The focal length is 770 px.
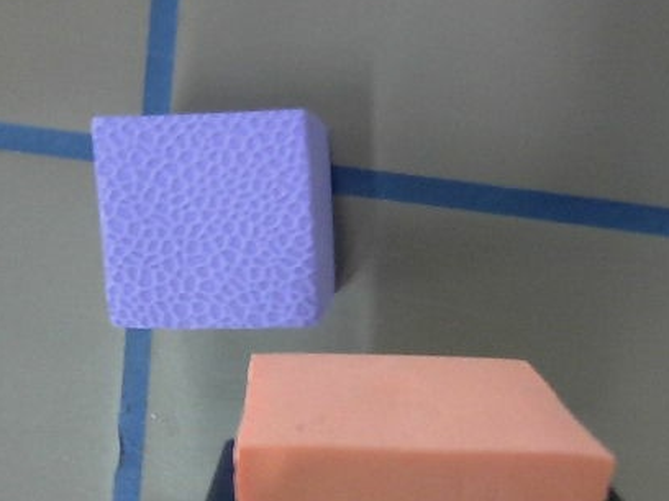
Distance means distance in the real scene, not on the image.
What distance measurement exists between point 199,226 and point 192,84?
3.22 inches

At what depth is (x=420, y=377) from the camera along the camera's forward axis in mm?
155

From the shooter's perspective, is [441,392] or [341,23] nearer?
[441,392]

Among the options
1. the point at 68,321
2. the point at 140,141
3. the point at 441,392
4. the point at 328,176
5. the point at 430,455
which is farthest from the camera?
the point at 68,321

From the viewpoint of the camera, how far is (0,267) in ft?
0.90

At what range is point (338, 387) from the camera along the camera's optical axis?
0.484ft

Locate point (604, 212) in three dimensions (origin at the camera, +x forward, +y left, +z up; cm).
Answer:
(25.2, -8.9, 1.3)

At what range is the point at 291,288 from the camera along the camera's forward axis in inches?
7.74

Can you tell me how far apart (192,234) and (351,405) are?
7.8cm

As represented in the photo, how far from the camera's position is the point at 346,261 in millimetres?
262

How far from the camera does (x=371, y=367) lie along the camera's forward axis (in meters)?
0.16

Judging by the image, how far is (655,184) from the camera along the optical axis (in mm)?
249

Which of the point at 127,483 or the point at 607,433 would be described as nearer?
the point at 607,433

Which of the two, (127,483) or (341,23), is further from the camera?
(127,483)

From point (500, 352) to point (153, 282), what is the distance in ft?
0.40

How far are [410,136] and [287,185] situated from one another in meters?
0.07

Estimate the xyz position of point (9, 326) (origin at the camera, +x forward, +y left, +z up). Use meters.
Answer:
(0.277, 0.117, -0.028)

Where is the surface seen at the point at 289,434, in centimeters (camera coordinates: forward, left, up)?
(12.5, 0.7, -3.0)

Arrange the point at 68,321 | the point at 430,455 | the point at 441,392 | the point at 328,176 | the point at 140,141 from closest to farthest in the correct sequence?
the point at 430,455
the point at 441,392
the point at 140,141
the point at 328,176
the point at 68,321

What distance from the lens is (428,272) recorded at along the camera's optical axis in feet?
0.85

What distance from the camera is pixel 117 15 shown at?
10.29 inches

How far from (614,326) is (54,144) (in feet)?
0.66

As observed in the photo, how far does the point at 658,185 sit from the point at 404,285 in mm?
89
